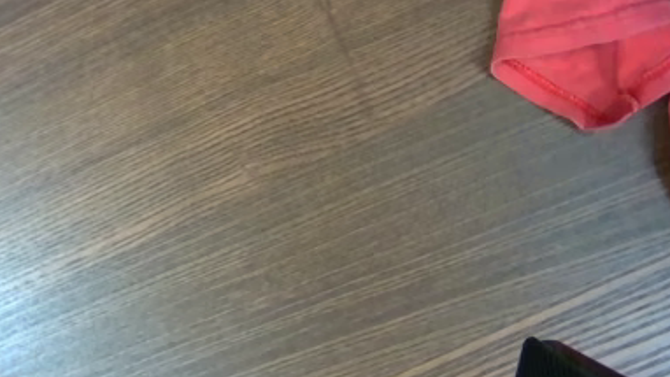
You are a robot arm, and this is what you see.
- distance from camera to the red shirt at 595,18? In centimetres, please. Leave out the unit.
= 30.7
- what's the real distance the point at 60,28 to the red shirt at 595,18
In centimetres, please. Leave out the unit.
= 29.4
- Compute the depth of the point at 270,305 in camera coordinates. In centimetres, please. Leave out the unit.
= 30.9
